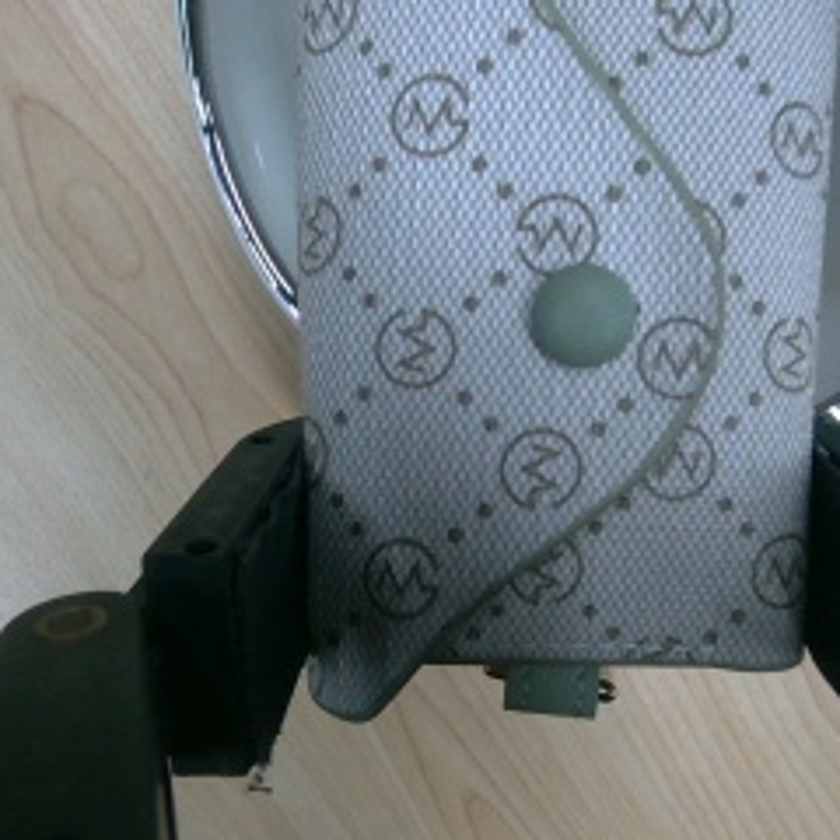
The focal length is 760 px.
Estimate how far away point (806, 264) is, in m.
0.080
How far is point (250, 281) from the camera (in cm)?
18.5
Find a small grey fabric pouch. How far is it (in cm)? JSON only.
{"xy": [558, 334], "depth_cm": 7.8}
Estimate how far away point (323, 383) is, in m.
0.081
